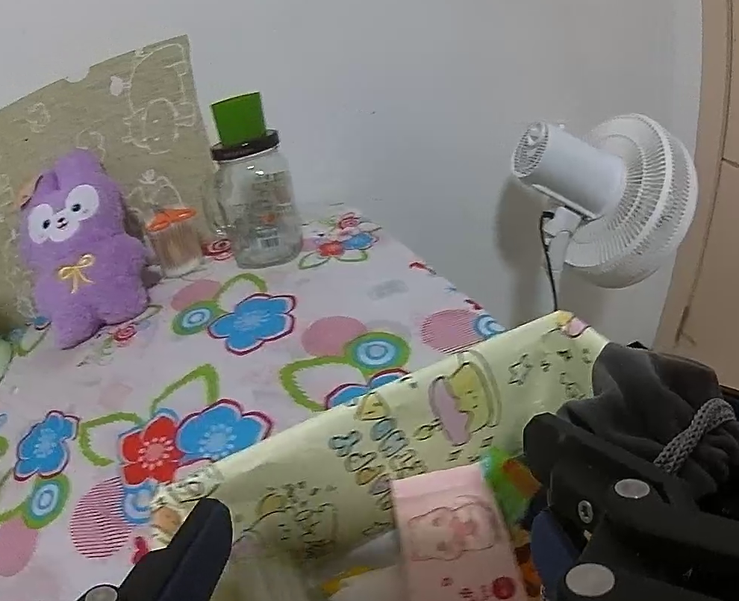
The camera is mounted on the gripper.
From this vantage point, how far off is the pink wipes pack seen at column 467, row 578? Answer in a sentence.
The estimated depth of the pink wipes pack seen at column 467, row 578 from the camera is 0.132 meters.
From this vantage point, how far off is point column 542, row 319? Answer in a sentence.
The estimated depth of point column 542, row 319 from the camera is 0.198 meters.
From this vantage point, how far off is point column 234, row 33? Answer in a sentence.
The estimated depth of point column 234, row 33 from the camera is 0.487 meters.
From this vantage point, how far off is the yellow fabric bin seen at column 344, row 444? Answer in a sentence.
The estimated depth of the yellow fabric bin seen at column 344, row 444 from the camera is 0.163 meters.
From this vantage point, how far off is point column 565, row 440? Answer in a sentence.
The estimated depth of point column 565, row 440 from the camera is 0.098 meters.
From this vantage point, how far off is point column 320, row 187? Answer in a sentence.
The estimated depth of point column 320, row 187 from the camera is 0.633 meters.
